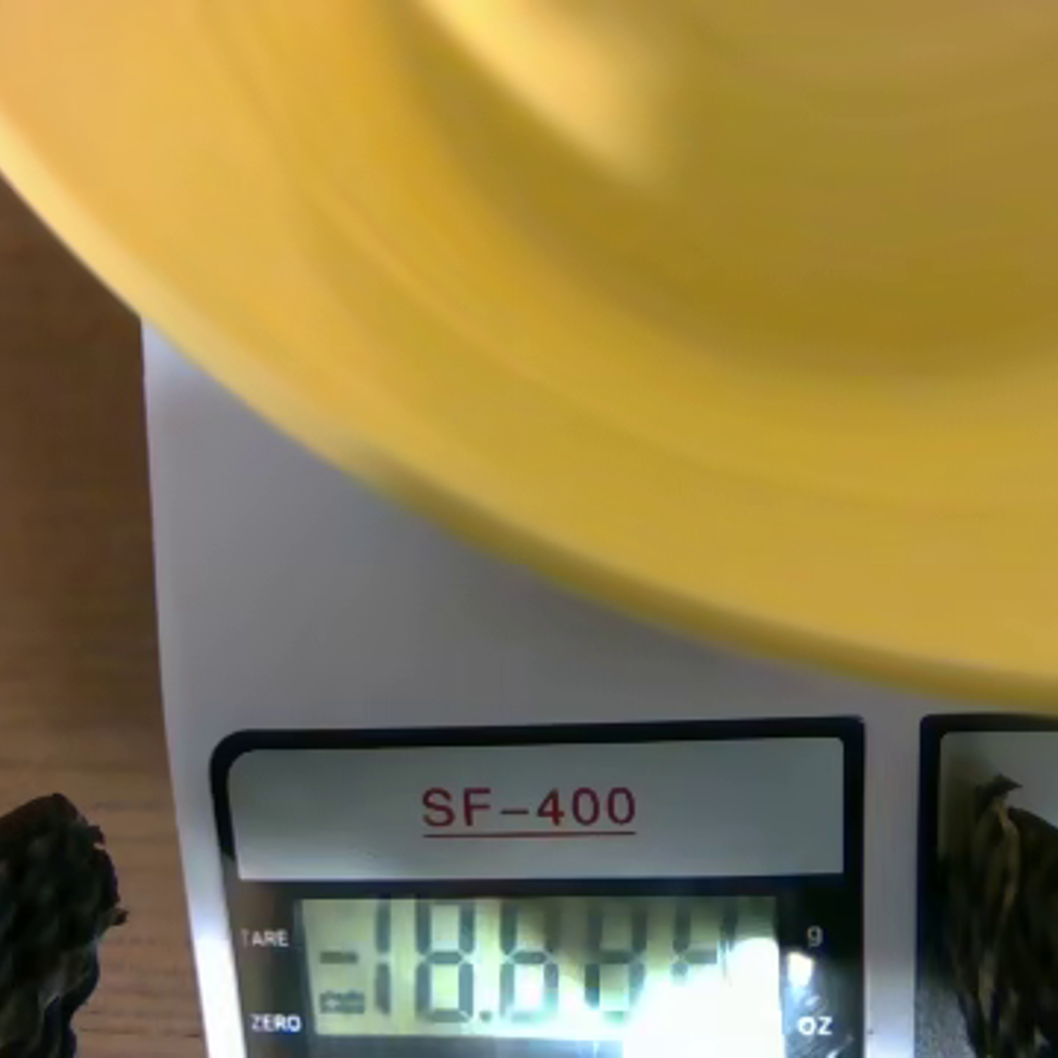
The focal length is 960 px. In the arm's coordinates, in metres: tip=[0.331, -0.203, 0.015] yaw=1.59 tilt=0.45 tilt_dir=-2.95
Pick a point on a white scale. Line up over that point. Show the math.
White scale: pixel (468, 636)
Going straight down, the gripper lands at: (531, 852)
Gap right in the picture ~ -0.007 m
Gap up in the picture ~ 0.022 m
Picture right, in the arm's axes = (cos(yaw), sin(yaw)) = (cos(1.59), sin(1.59)) = (-0.019, 1.000)
Picture up, in the arm's axes = (-sin(yaw), cos(yaw)) = (-1.000, -0.019)
Move = gap right * picture right + gap up * picture up = -0.007 * (-0.019, 1.000) + 0.022 * (-1.000, -0.019) = (-0.022, -0.007) m
Goal = tip + move = (0.331, -0.203) + (-0.022, -0.007) = (0.309, -0.210) m
Distance to move = sqrt((-0.022)**2 + (-0.007)**2) = 0.023 m
Lined up to begin with (within 0.02 m)? 0.023 >= 0.02, so no
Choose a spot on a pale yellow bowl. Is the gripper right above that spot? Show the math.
Pale yellow bowl: pixel (768, 295)
Going straight down, the gripper lands at: (531, 852)
Gap right in the picture ~ 0.020 m
Gap up in the picture ~ 0.054 m
Picture right, in the arm's axes = (cos(yaw), sin(yaw)) = (cos(1.59), sin(1.59)) = (-0.019, 1.000)
Picture up, in the arm's axes = (-sin(yaw), cos(yaw)) = (-1.000, -0.019)
Move = gap right * picture right + gap up * picture up = 0.020 * (-0.019, 1.000) + 0.054 * (-1.000, -0.019) = (-0.054, 0.019) m
Goal = tip + move = (0.331, -0.203) + (-0.054, 0.019) = (0.277, -0.184) m
Distance to move = sqrt((-0.054)**2 + 0.019**2) = 0.057 m
Lined up (within 0.02 m)? 0.057 >= 0.02, so no
